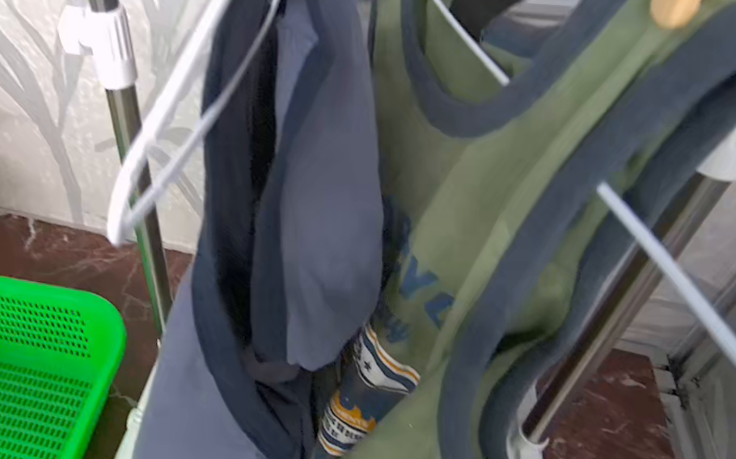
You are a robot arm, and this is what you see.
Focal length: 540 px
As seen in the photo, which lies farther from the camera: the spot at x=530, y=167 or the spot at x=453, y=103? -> the spot at x=453, y=103
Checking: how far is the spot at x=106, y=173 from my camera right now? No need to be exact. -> about 69 centimeters
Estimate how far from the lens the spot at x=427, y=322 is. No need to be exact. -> about 35 centimeters
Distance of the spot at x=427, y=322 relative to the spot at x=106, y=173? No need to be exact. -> about 54 centimeters
